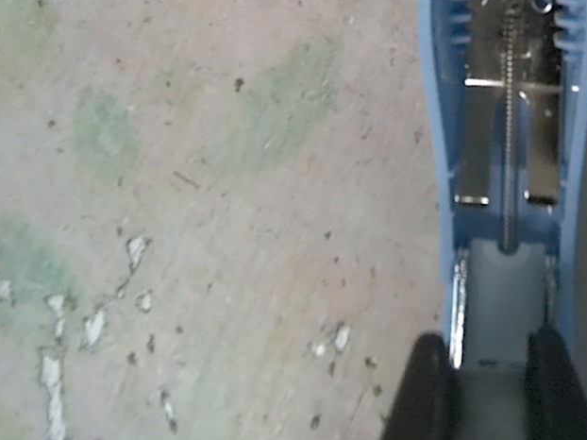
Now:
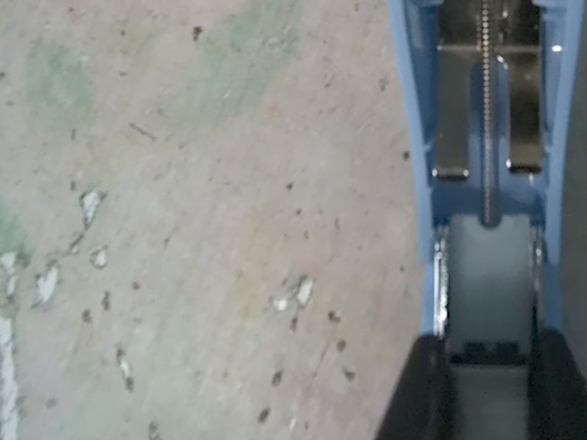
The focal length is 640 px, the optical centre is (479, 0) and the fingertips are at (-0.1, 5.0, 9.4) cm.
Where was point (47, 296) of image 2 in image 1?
[94, 339]
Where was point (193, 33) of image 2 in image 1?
[235, 85]
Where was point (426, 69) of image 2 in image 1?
[453, 103]
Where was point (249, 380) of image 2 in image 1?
[288, 423]
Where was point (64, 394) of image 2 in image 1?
[110, 434]
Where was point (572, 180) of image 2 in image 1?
out of view
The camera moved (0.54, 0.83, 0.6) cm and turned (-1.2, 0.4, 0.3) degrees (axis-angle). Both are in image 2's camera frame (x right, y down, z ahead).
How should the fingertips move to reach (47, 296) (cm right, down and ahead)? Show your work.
In image 1: (94, 339)
Lens distortion: small
With the camera's turn undone = (94, 339) rotated by (1.2, -0.4, -0.3) degrees = (94, 325)
Disparity in x = 94 − 47 = 47 px
Pixels from centre = 94 − 479 = -385 px
Depth = (focal length × move right − pixels from centre × move ahead) ÷ disparity = (640 × 0.54 − (-385) × 0.6) ÷ 47 = (345.6 − (-231)) ÷ 47 = 576.6 ÷ 47 = 12.3 cm
Right of the camera ≈ -8.4 cm
Down from the camera ≈ 5.3 cm
From the fingertips = (right, down, depth) − fingertips = (-8.4, 5.3, 12.3) − (-0.1, 5.0, 9.4) = (-8.3, 0.3, 2.9) cm
Between the fingers? no
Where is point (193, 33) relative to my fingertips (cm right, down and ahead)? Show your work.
In image 1: (235, 85)
Lens distortion: small
With the camera's turn undone = (235, 85) rotated by (1.2, -0.4, -0.3) degrees = (231, 73)
Disparity in y = 73 − 33 = 40 px
Pixels from centre = 73 − 0 = 73 px
Depth = (focal length × move down − pixels from centre × move ahead) ÷ disparity = (640 × 0.83 − 73 × 0.6) ÷ 40 = (531.2 − 43.8) ÷ 40 = 487.4 ÷ 40 = 12.2 cm
Right of the camera = (x − centre x) × depth ÷ focal length = (193 − 479) × 12.2 ÷ 640 = -5.5 cm
Down from the camera = (y − centre y) × depth ÷ focal length = (33 − 0) × 12.2 ÷ 640 = 0.6 cm
From the fingertips = (right, down, depth) − fingertips = (-5.5, 0.6, 12.2) − (-0.1, 5.0, 9.4) = (-5.4, -4.4, 2.8) cm
Between the fingers? no
